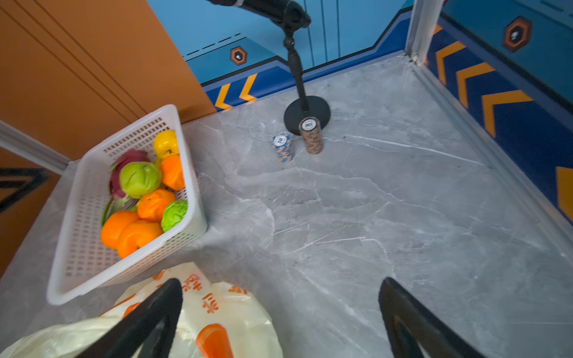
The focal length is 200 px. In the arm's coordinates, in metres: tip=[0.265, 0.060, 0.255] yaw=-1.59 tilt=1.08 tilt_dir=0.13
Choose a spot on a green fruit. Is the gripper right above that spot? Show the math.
Green fruit: at (140, 175)
Spot straight below the gripper: (324, 307)
Error right in the picture ≈ -0.331 m
Error up in the picture ≈ 0.216 m
Picture right, in the arm's axes = (cos(yaw), sin(yaw)) = (cos(-1.59), sin(-1.59)) = (-0.019, -1.000)
Picture up, in the arm's axes = (-sin(yaw), cos(yaw)) = (1.000, -0.019)
Move = error right * picture right + error up * picture up = -0.331 * (-0.019, -1.000) + 0.216 * (1.000, -0.019) = (0.222, 0.327) m
New position = tip + move = (0.265, 0.060) + (0.222, 0.327) = (0.487, 0.387) m
Distance to move = sqrt(0.222^2 + 0.327^2) = 0.395 m
Lined up (within 0.02 m)? 0.395 >= 0.02, so no
